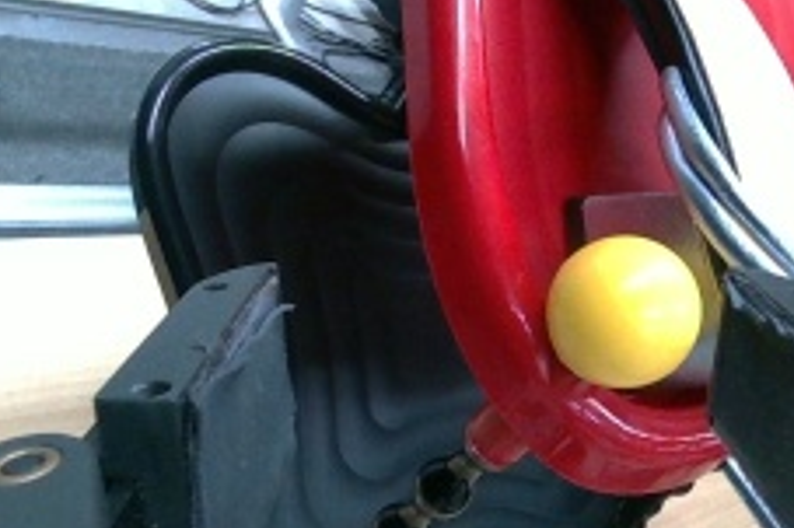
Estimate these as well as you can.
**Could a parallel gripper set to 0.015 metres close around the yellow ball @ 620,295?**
Nope

